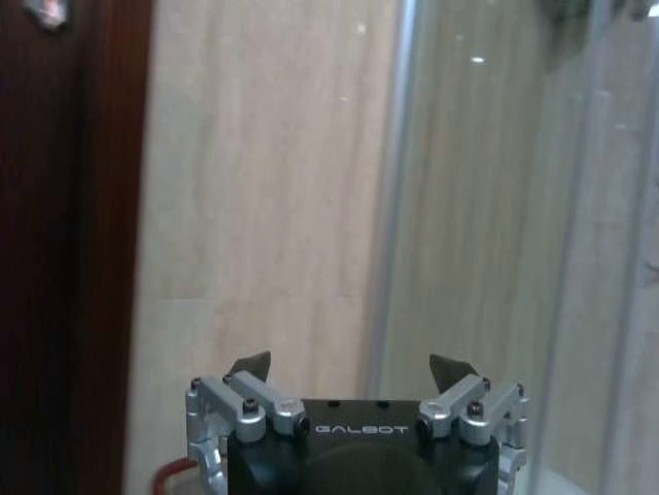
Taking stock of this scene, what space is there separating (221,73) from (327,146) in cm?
23.3

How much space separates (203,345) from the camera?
59.1 cm

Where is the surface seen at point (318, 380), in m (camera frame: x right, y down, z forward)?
(-0.036, 0.219, 0.749)

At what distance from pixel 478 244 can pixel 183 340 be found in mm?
687

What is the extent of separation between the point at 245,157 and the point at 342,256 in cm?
26.9

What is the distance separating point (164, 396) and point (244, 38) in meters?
0.479

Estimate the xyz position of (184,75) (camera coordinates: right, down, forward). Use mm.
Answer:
(-240, -208, 535)

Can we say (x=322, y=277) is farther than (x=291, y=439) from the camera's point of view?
Yes

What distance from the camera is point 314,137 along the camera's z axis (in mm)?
684

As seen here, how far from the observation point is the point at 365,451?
11.0cm

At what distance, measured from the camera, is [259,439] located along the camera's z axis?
0.402 feet

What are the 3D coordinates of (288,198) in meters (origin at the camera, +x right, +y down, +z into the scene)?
(-0.091, -0.075, 0.664)

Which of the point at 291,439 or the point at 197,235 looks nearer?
the point at 291,439

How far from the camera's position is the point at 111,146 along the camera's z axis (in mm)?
472

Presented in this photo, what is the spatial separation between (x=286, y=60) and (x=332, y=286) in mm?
357

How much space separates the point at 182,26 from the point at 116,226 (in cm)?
25.4

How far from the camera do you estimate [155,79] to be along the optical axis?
51.3 cm

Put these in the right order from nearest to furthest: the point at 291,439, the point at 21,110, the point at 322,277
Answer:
the point at 291,439 → the point at 21,110 → the point at 322,277

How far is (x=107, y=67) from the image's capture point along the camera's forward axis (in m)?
0.462

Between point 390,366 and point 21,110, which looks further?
point 390,366

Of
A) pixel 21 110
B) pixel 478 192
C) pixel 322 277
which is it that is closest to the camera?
pixel 21 110

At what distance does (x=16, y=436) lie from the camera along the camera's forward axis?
0.534 metres

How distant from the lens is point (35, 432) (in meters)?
0.546
